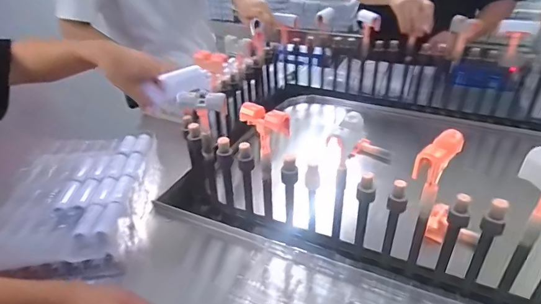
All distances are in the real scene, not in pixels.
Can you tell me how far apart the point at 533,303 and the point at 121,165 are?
0.70 meters

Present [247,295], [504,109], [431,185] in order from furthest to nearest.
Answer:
1. [504,109]
2. [247,295]
3. [431,185]

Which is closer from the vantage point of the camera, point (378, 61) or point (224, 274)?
point (224, 274)

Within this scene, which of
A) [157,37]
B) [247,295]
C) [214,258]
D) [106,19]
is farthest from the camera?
[157,37]

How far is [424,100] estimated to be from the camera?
1008mm

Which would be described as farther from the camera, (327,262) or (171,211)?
(171,211)

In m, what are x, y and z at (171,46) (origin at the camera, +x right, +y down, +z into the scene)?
(-0.335, -0.358, 1.240)

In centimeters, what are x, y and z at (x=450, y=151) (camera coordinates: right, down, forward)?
(20.6, 0.0, 42.0)

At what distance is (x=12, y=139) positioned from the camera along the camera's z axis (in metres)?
0.88

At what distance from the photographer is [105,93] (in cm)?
109.3

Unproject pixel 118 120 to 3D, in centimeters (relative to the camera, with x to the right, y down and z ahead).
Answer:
(-49.5, -10.4, 119.8)

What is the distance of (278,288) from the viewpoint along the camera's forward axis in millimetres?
558

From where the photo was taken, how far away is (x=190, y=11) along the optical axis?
122.2cm

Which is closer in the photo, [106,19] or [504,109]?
[504,109]

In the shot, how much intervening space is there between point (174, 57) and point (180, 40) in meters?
0.06

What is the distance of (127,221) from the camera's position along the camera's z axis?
0.62 m

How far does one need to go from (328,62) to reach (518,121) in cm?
51.7

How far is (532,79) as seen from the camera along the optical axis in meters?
0.87

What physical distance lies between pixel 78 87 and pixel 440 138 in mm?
924

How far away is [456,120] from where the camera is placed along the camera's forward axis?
984 mm

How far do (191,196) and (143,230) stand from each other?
0.11 meters

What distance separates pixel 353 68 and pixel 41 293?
900mm

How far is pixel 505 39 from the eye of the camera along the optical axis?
87.0cm
